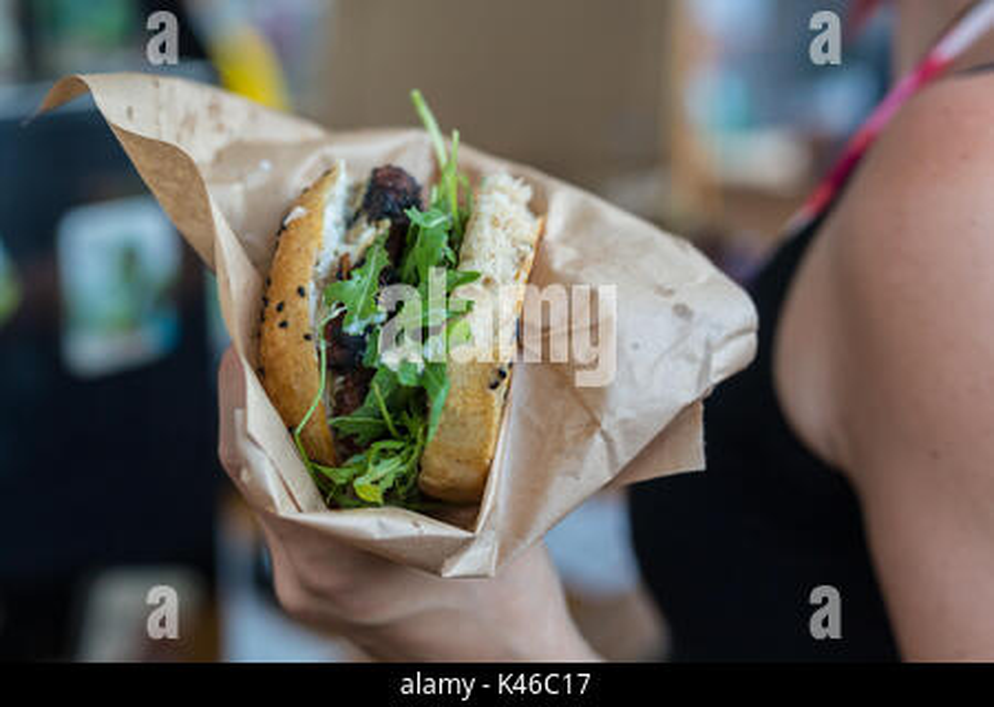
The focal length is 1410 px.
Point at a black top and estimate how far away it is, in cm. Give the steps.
Location: (760, 526)
Edges: (765, 659), (769, 261)
Span in pixels = √((769 − 765)² + (659 − 261)²) = 398 px
True span ≈ 15.7 cm
Depth = focal length × true span ÷ span in pixels = 1410 × 15.7 ÷ 398 = 55.6 cm
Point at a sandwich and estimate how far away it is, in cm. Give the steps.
Location: (396, 325)
Edges: (369, 502), (423, 100)
Span in pixels = √((423 − 369)² + (502 − 100)²) = 406 px
True span ≈ 13.1 cm
Depth = focal length × true span ÷ span in pixels = 1410 × 13.1 ÷ 406 = 45.5 cm
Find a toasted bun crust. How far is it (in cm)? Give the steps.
Location: (489, 345)
Edges: (453, 502), (513, 180)
Span in pixels = √((513 − 453)² + (502 − 180)²) = 328 px
True span ≈ 10.5 cm
Depth = focal length × true span ÷ span in pixels = 1410 × 10.5 ÷ 328 = 45.1 cm
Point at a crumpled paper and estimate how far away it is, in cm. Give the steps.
Location: (546, 405)
Edges: (43, 107), (699, 458)
Span in pixels = √((699 − 43)² + (458 − 107)²) = 744 px
True span ≈ 24.0 cm
Depth = focal length × true span ÷ span in pixels = 1410 × 24.0 ÷ 744 = 45.5 cm
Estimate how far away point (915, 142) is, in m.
0.457
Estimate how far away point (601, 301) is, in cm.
45.1
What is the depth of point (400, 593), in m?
0.469
